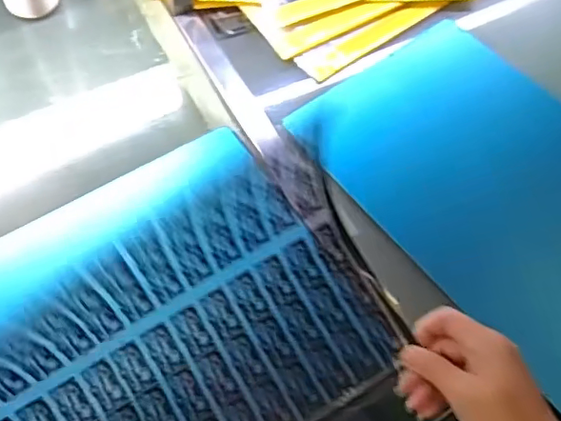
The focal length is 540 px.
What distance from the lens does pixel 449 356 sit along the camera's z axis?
464 mm

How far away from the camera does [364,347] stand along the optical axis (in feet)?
1.564

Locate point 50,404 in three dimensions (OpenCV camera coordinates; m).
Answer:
(-0.179, 0.149, 0.418)

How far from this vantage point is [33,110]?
603 mm

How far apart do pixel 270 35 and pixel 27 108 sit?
1.006 ft

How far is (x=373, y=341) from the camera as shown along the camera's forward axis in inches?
18.84

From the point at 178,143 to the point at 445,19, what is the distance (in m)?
0.402

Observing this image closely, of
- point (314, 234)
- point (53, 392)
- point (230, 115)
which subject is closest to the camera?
point (53, 392)

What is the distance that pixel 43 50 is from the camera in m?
0.630

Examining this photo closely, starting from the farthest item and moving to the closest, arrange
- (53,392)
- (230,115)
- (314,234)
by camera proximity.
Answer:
(230,115) → (314,234) → (53,392)

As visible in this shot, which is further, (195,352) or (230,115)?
(230,115)

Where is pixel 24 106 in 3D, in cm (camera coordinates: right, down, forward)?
(-30.0, -12.2, 60.2)

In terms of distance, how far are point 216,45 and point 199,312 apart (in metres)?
0.358

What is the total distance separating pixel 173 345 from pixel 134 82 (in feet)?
1.093

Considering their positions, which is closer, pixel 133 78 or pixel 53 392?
pixel 53 392

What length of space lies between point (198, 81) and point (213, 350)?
32.8 cm

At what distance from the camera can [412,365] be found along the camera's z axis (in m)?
0.461

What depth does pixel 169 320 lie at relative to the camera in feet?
1.450

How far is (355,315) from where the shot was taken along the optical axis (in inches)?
18.88

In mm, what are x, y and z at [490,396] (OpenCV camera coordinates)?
(154, 136, 428)

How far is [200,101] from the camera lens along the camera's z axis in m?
0.624

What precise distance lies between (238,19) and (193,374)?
0.441 m
